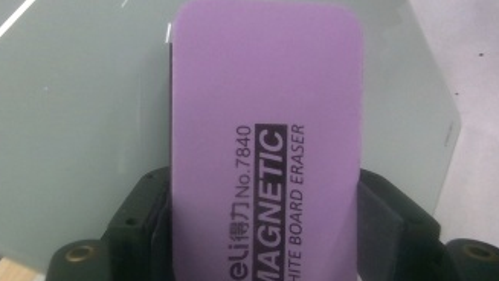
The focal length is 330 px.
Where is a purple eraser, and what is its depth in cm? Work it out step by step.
Pixel: (269, 54)
Edges: (173, 176), (357, 176)
Span in pixels = 357 − 173 = 184 px
Actual span ≈ 4.8 cm
Distance = focal length × actual span ÷ span in pixels = 330 × 4.8 ÷ 184 = 8.6 cm
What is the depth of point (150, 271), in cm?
7.0
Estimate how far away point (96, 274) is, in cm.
6.1
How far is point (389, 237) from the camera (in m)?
0.07
